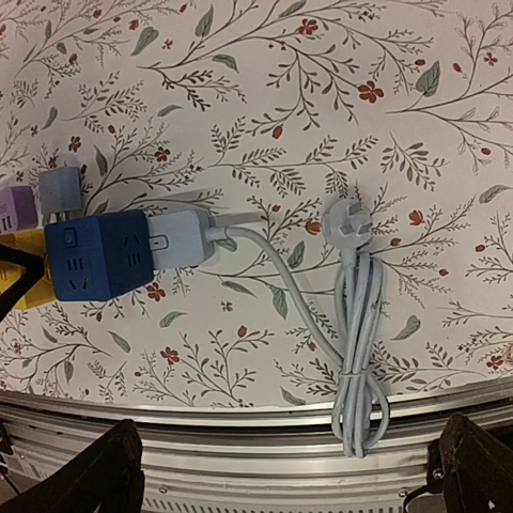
(1) Does the hand's line of travel pass the plug at (x=345, y=223) at a distance of 0.7 inches or less? Yes or no?
Solution: no
(2) How far to go forward till I'm level with the yellow cube socket at (x=1, y=273)? I need it in inches.
Solution: 5.2 inches
(3) How far does the purple power strip at (x=9, y=213) lie from the point of view of this shot? I need it in inches.
Solution: 11.8 inches
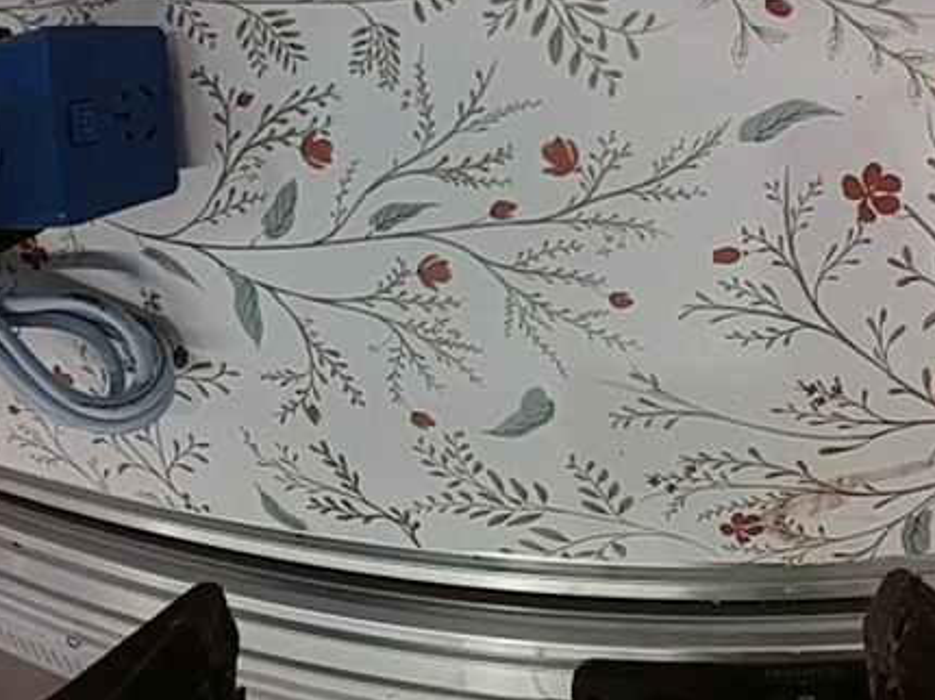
(4) How far to go forward till I'm level with the dark blue socket cube at (x=57, y=111)? I need it in inches.
Solution: 4.6 inches
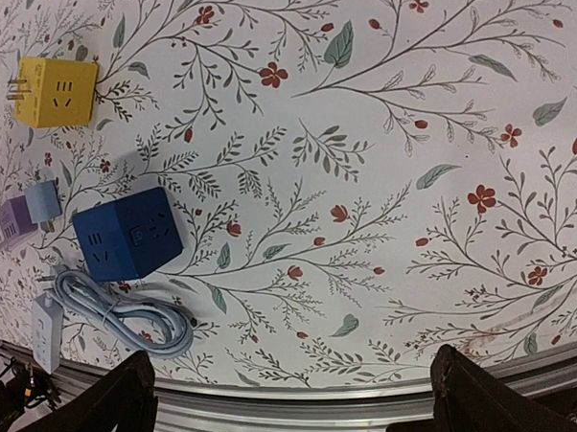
(5) How far to go forward till I'm level with the yellow socket cube at (x=56, y=87)? I need it in inches.
Solution: 6.8 inches
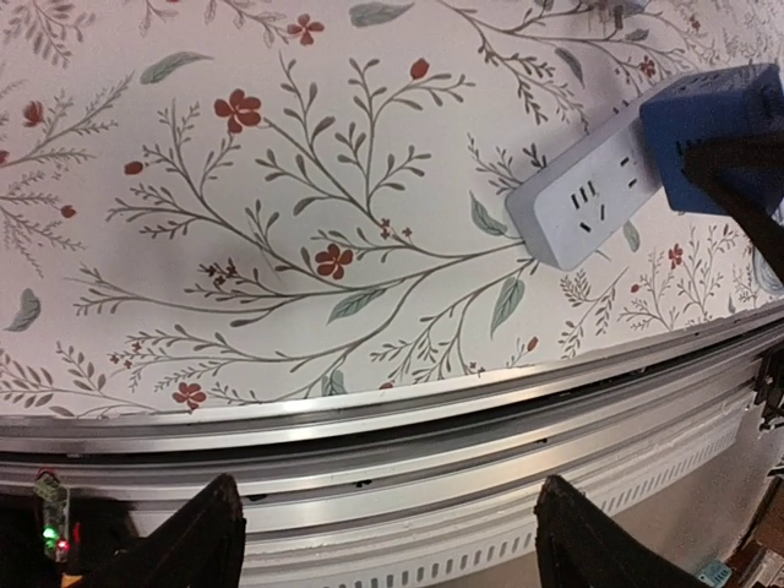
(6) How far to go forward till I'm level with the blue cube at (x=730, y=103)? I need it in inches.
Solution: 3.0 inches
